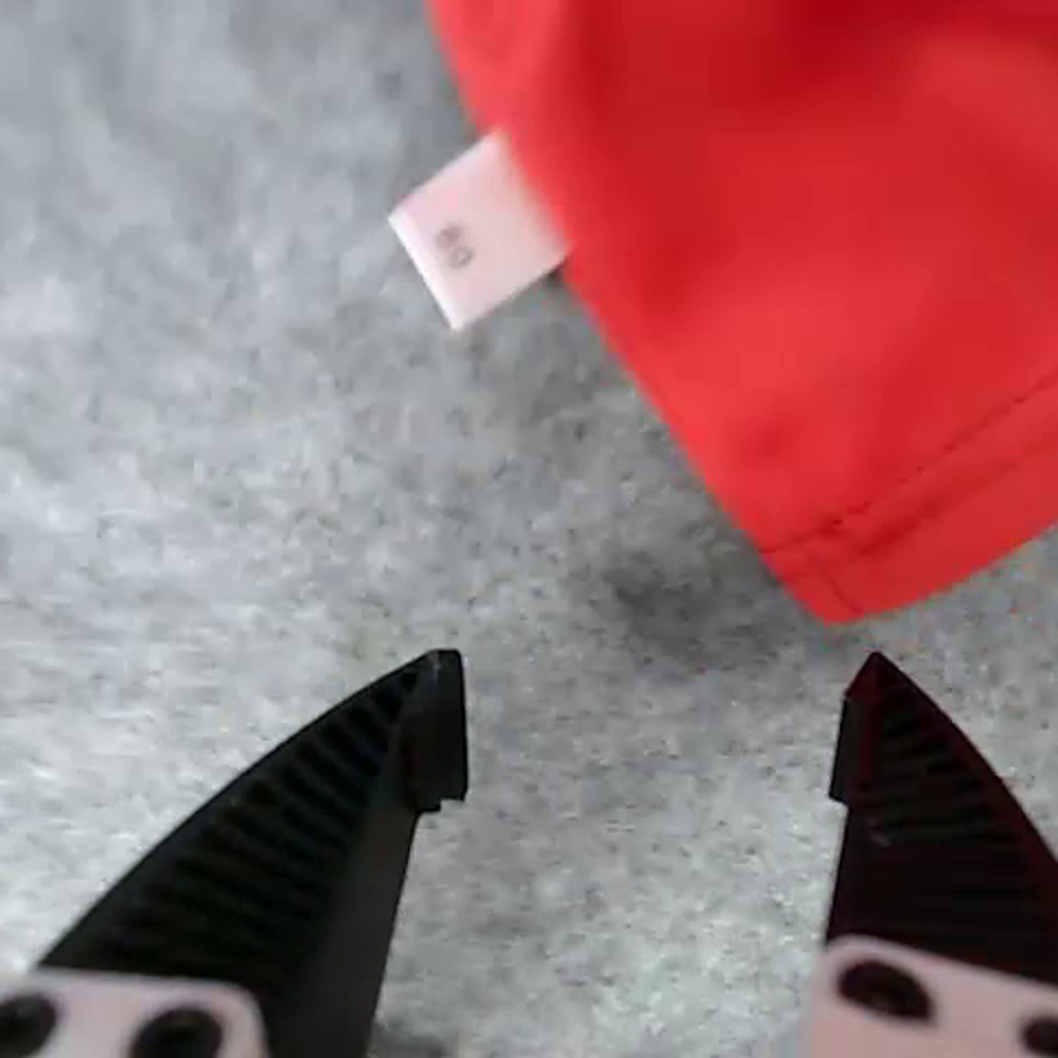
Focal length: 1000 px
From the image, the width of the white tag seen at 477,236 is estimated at 1.6cm.
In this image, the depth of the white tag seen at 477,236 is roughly 12.3cm.
